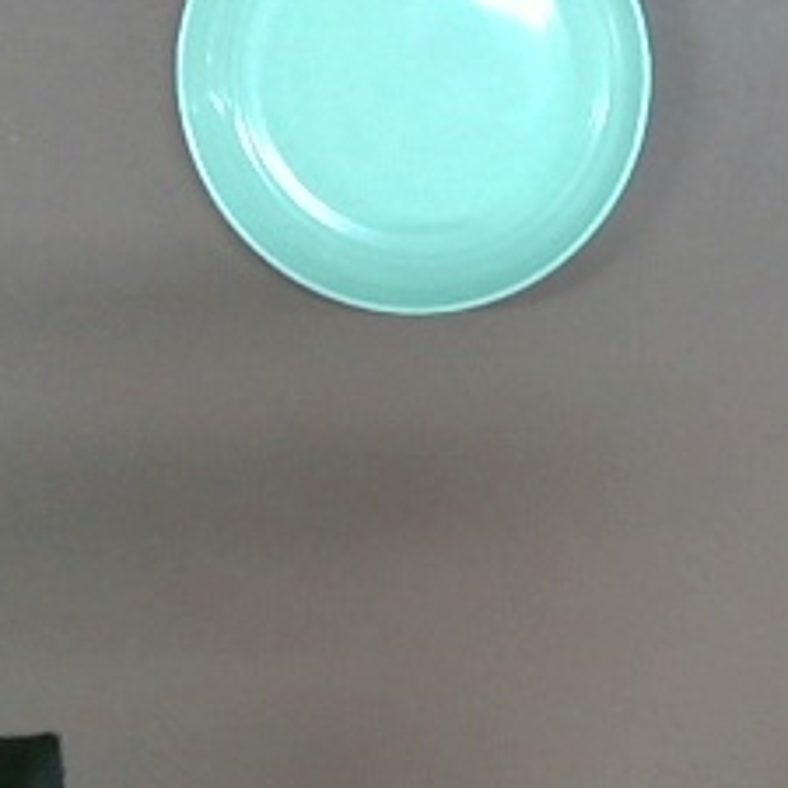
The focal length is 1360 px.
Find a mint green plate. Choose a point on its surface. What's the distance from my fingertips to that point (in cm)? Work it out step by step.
Where the fingertips would meet: at (465, 754), depth ≈ 16.4 cm
Mint green plate: at (415, 78), depth ≈ 59.0 cm
Forward = object depth - fingertip depth = 59.0 - 16.4 = 42.6 cm
Right of the fingertips ≈ -5.0 cm
Down from the fingertips ≈ -13.9 cm
Distance = sqrt(forward^2 + right^2 + down^2) = sqrt(42.6^2 + (-5.0)^2 + (-13.9)^2) = 45.1 cm
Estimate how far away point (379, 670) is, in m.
0.632
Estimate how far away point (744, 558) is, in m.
0.619
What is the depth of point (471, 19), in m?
0.585
